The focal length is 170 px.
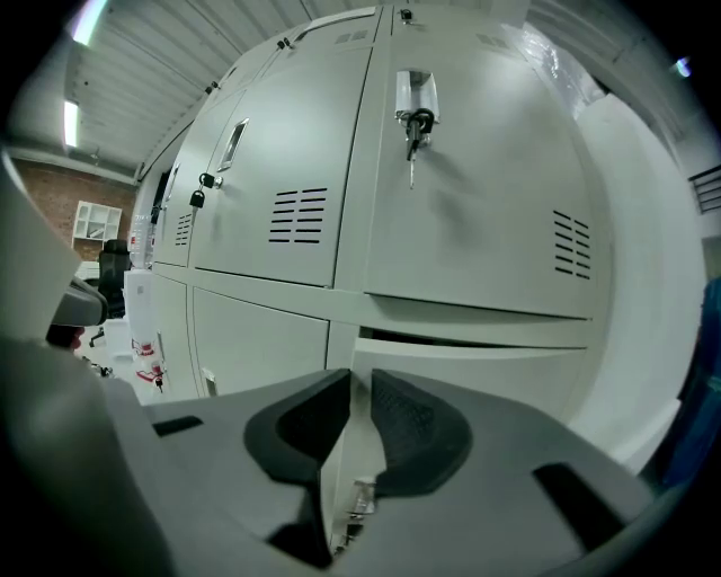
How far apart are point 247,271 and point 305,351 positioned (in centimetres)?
11.9

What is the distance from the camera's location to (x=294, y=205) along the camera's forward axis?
16.6 centimetres

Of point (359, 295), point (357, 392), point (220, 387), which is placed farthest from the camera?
point (220, 387)

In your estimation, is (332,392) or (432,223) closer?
(332,392)

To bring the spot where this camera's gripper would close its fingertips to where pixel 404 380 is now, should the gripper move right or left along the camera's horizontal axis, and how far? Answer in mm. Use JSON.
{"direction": "right", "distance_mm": 34}

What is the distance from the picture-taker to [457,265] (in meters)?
0.119

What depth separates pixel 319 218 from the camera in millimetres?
160

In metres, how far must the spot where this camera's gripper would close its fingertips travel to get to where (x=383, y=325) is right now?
0.052

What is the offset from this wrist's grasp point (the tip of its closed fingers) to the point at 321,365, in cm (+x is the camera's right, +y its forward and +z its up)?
(-3.1, 5.5, -2.9)

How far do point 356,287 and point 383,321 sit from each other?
3.8cm

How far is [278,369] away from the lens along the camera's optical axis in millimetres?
176

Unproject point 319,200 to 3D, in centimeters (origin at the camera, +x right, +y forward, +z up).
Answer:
(-4.0, 16.0, 8.7)

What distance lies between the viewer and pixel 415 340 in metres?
0.145

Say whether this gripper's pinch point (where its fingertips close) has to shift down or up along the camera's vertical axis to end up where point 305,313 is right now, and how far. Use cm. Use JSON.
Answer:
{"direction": "up", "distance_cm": 2.4}

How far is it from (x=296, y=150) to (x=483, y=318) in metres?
0.267

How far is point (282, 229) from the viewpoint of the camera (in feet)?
0.560

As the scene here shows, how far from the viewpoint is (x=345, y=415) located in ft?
0.333

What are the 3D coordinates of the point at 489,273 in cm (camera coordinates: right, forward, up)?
(10.3, 11.5, 0.9)

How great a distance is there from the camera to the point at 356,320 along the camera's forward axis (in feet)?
0.500

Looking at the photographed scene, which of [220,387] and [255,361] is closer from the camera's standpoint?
[255,361]

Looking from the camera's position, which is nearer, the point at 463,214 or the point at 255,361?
the point at 463,214

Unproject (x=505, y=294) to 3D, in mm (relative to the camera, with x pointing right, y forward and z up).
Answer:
(118, 113, -8)

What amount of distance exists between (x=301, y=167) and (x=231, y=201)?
0.120 m

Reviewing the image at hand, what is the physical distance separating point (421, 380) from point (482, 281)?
88 millimetres

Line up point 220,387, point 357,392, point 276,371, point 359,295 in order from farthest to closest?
point 220,387 > point 276,371 > point 359,295 > point 357,392

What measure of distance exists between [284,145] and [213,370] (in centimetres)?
35.4

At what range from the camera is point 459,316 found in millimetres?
131
